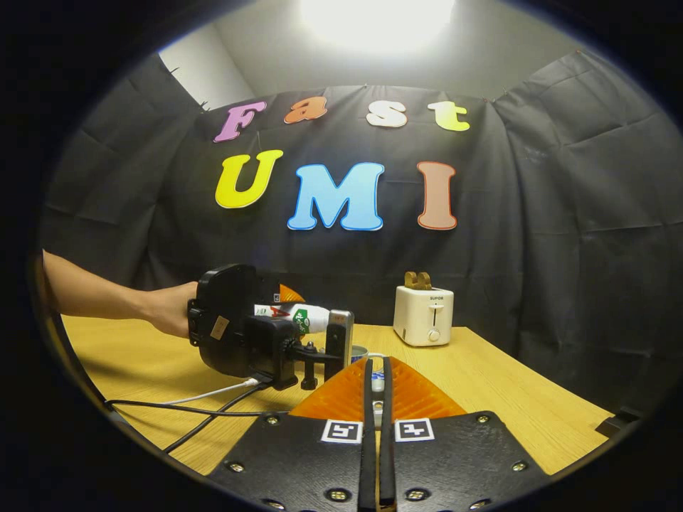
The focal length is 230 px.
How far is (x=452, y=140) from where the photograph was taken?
2.556ft

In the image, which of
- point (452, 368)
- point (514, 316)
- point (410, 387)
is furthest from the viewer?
point (514, 316)

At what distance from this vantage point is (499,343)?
57.1 cm

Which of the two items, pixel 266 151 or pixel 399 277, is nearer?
pixel 399 277

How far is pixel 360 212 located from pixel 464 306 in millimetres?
542

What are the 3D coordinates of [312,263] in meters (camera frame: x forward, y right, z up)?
(0.821, -0.106, -0.030)

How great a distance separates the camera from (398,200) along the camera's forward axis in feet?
2.58

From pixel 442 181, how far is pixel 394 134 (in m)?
0.32

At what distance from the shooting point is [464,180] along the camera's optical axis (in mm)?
754

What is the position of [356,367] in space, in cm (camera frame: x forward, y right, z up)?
(11.8, 0.7, -7.4)

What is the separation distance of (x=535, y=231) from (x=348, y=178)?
70.4 centimetres

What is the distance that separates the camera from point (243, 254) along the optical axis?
33.68 inches

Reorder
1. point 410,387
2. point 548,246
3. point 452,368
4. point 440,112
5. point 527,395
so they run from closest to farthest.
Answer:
point 410,387 → point 527,395 → point 452,368 → point 548,246 → point 440,112

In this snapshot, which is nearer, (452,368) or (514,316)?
(452,368)

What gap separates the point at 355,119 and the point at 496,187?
0.71 meters

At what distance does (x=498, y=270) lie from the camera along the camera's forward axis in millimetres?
649

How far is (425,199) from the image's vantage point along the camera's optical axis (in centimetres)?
77.3

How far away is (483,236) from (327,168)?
671 mm

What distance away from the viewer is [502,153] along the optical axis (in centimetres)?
66.9

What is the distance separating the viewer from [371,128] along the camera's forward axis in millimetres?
850

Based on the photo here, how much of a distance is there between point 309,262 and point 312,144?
58.0cm

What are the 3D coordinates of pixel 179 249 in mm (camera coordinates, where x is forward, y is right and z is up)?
(893, -793, 43)

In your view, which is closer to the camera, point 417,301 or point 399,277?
point 417,301
